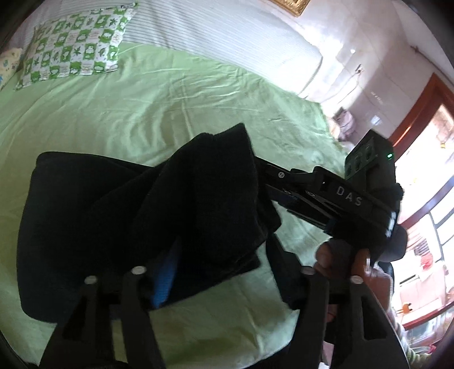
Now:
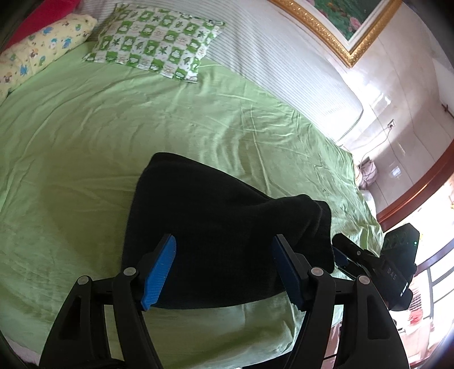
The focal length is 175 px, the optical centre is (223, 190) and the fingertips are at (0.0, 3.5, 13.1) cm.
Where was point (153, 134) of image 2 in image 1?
[62, 137]
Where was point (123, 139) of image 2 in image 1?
[36, 152]
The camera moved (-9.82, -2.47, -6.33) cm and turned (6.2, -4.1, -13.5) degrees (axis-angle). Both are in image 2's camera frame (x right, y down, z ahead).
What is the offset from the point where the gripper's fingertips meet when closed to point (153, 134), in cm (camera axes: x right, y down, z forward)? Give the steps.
Match in image 1: (62, 137)
Lens distortion: too large to triangulate
Depth by eye ≈ 26.9 cm
Right of the camera ≈ -11.8 cm
Down from the camera ≈ -9.5 cm
Offset = (right, down, depth) − fingertips = (-11.8, -9.5, 26.9) − (0.0, 3.5, 13.1) = (-11.8, -13.0, 13.8) cm
Is that point where the fingertips would close? no
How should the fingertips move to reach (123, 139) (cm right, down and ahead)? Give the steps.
Match in image 1: (36, 152)
Lens distortion: too large to triangulate
Depth by eye ≈ 23.5 cm
Right of the camera ≈ -15.7 cm
Down from the camera ≈ -8.1 cm
Offset = (right, down, depth) − fingertips = (-15.7, -8.1, 23.5) − (0.0, 3.5, 13.1) = (-15.7, -11.6, 10.4) cm
Is that point where the fingertips would close? no
